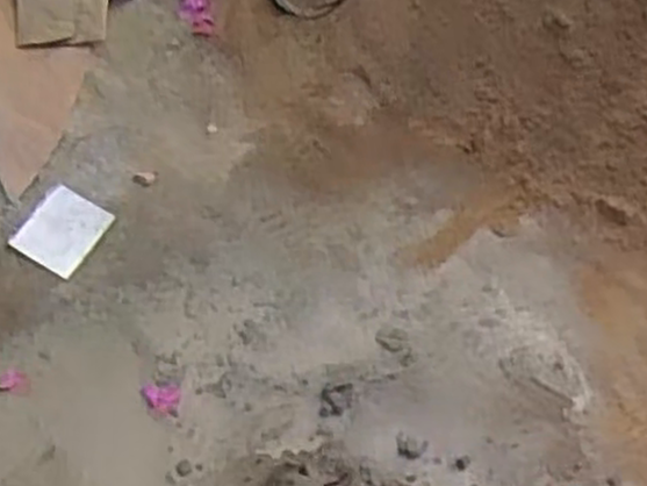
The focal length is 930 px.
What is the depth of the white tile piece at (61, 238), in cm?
118.3
